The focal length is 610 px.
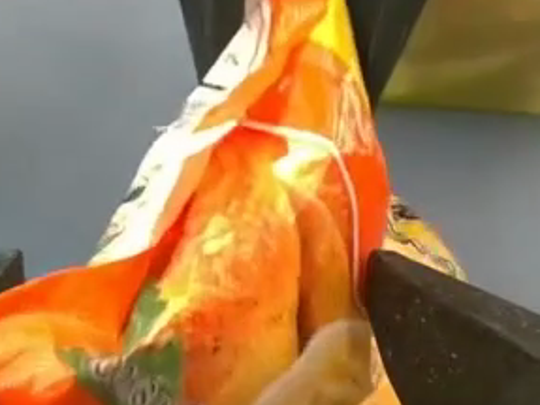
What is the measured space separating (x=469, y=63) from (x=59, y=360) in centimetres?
22.7

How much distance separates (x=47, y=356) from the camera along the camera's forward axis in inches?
3.02

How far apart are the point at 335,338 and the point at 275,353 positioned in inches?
0.51

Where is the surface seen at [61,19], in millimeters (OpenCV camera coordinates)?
(-89, -79, 247)

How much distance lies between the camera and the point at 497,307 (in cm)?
9.0

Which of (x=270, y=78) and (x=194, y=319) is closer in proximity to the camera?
(x=194, y=319)

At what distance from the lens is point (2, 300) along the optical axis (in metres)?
0.077

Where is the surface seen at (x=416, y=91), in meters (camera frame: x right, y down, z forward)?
(0.059, -0.047, 0.271)

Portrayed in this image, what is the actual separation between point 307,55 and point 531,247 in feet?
0.568

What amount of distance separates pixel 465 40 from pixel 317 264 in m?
0.177

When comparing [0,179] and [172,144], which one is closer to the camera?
[172,144]

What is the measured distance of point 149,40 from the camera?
258mm

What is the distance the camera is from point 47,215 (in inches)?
7.05

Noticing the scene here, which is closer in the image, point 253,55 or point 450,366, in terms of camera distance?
point 450,366

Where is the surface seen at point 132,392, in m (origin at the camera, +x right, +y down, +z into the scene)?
(-0.019, 0.026, 0.083)

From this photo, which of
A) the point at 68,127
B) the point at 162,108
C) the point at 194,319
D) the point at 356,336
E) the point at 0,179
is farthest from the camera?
the point at 162,108

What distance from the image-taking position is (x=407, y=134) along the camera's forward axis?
0.277 metres

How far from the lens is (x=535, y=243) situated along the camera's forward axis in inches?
10.21

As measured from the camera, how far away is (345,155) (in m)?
0.108

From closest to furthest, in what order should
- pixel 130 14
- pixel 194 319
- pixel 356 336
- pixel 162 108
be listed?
1. pixel 194 319
2. pixel 356 336
3. pixel 162 108
4. pixel 130 14

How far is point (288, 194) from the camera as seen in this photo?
0.326 ft

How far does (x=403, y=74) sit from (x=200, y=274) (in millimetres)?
190
